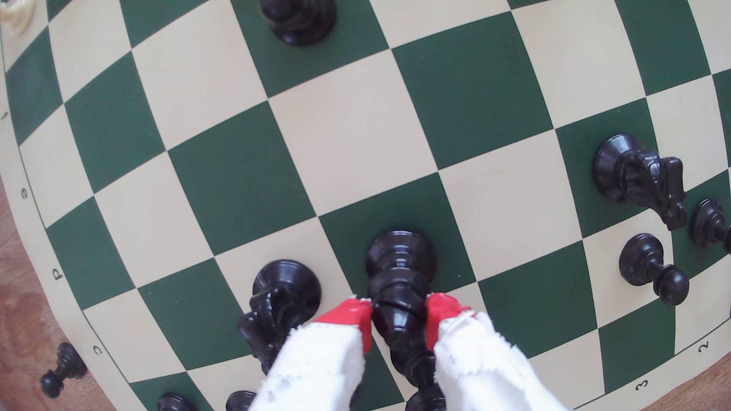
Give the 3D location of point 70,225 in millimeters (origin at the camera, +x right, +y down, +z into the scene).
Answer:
(-118, 4, 138)

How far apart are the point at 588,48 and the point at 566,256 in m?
0.067

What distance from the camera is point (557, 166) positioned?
5.20 inches

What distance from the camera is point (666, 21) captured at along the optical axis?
0.116 m

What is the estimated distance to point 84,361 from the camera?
0.517 feet

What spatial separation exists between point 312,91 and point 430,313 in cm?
6.8

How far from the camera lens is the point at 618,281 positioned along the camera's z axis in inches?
5.65

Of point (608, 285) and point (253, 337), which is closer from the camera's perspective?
point (253, 337)

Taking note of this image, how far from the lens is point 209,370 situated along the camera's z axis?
0.155 m

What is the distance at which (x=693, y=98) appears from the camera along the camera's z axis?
0.406ft

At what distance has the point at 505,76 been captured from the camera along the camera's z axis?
12.4 centimetres

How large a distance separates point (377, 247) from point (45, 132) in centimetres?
13.2

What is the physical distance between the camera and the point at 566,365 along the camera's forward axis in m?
0.154

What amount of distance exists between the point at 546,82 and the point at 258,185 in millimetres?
90

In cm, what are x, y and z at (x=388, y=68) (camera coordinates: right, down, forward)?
(0.1, -4.0, 12.4)

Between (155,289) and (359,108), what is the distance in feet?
0.307

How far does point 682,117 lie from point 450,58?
0.084m

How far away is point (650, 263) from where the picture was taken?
0.427 ft

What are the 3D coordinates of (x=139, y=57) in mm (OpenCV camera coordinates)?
(-77, -50, 121)

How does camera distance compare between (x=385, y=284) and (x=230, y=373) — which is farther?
(x=230, y=373)
